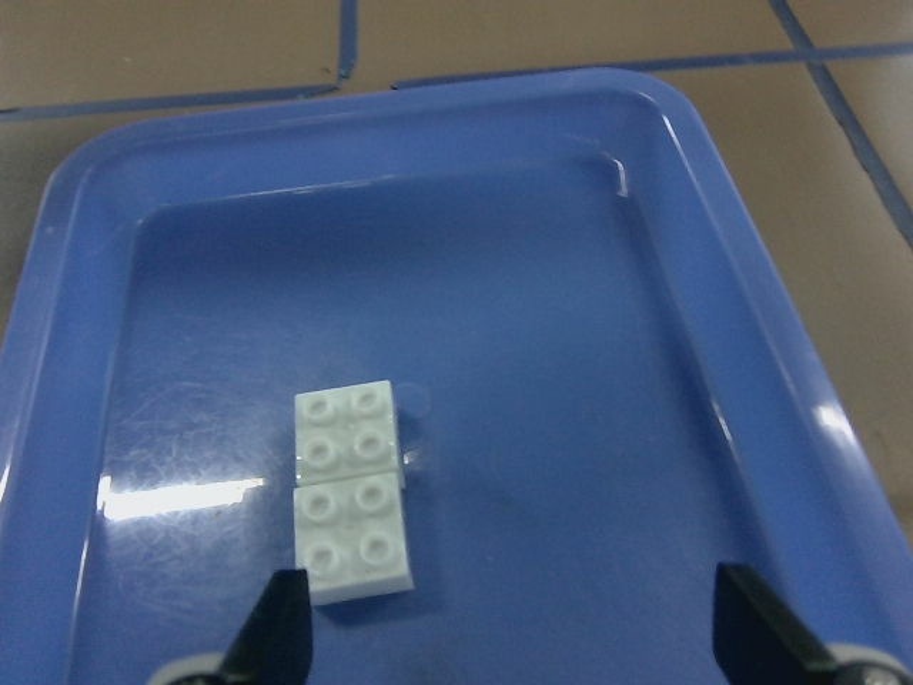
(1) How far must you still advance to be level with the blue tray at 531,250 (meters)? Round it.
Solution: 0.12 m.
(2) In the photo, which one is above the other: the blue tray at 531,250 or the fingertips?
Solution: The blue tray at 531,250.
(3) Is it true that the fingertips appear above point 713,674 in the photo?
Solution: Yes.
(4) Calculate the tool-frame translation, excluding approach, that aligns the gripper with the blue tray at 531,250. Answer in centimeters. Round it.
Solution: Right: 2 cm, then up: 9 cm.
